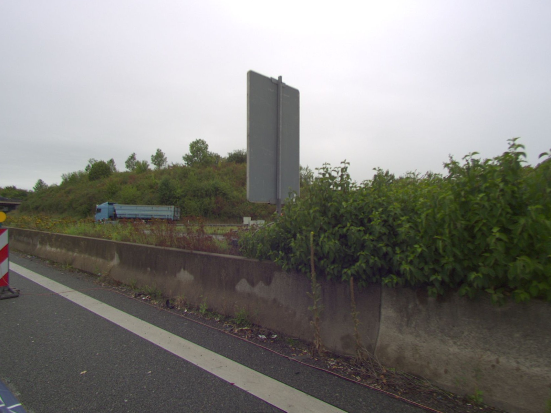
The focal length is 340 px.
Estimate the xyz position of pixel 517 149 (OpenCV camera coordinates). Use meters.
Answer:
(1.91, -0.44, 2.81)

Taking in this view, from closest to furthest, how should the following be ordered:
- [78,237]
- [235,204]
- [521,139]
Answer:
[521,139], [78,237], [235,204]

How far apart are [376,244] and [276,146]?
2834 mm

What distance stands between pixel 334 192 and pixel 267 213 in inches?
2497

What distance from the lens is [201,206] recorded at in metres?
63.9

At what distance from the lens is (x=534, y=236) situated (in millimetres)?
2510

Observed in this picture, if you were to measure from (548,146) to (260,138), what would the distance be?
3539 mm

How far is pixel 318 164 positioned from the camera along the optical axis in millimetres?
3911

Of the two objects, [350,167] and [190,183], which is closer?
[350,167]

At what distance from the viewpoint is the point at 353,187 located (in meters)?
3.98

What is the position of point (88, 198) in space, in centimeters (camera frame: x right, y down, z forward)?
(-4233, -190, 7563)

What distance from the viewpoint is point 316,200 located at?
164 inches

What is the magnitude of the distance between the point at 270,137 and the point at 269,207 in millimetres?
62769

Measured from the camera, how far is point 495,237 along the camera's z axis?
8.77ft

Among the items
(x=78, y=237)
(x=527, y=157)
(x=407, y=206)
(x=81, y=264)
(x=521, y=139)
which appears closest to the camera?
(x=527, y=157)

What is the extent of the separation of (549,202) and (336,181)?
1859 millimetres

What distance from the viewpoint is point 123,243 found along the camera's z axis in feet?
23.3

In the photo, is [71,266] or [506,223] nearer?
[506,223]

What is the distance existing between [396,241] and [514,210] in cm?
93

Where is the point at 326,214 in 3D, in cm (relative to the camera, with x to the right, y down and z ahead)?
(52, 8, 359)

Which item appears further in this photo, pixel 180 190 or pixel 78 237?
pixel 180 190

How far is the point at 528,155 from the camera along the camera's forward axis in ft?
8.66

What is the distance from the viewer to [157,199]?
65979mm
